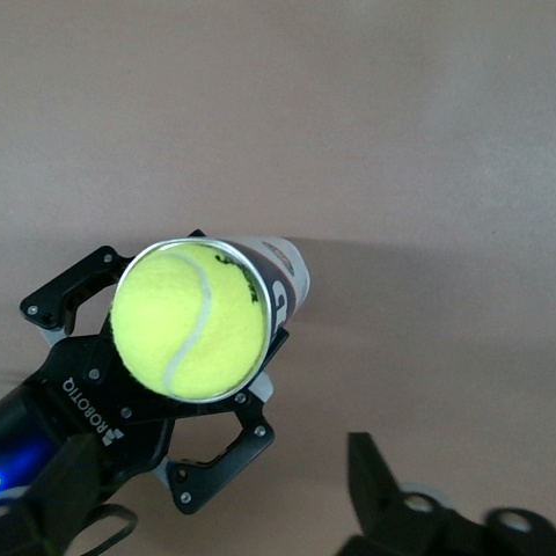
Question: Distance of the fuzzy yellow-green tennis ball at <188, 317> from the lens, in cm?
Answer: That's 17.7 centimetres.

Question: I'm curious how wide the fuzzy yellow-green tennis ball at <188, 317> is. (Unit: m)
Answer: 0.063 metres wide.

